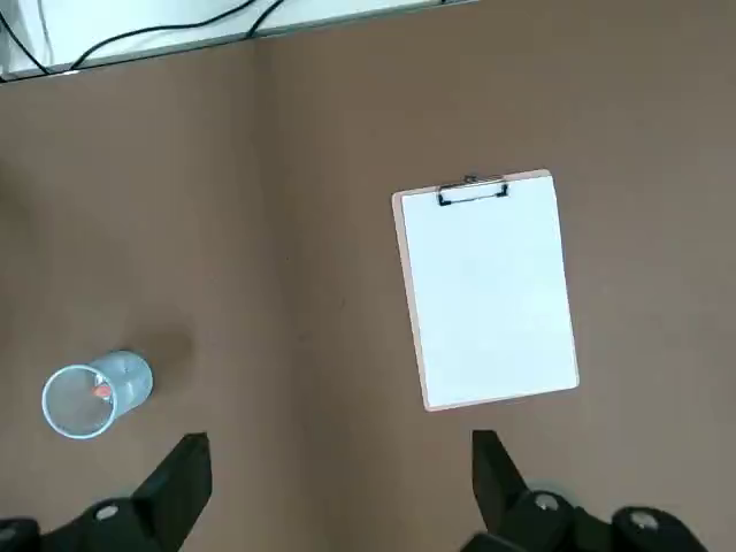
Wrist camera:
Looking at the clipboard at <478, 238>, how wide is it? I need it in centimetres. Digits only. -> 22.2
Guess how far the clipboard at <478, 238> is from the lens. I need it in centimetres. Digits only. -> 61.7
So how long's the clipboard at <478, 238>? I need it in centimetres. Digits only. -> 31.5
